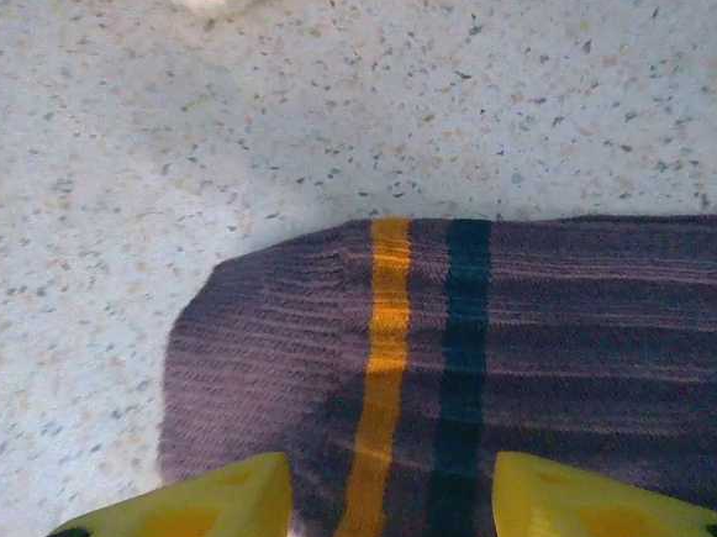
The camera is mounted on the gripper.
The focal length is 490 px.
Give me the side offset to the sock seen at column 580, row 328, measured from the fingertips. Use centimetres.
Right: 4.3 centimetres.

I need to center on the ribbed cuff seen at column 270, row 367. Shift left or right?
Left.

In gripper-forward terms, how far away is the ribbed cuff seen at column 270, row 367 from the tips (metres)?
0.029 metres.

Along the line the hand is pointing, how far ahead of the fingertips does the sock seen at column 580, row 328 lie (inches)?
1.1 inches.

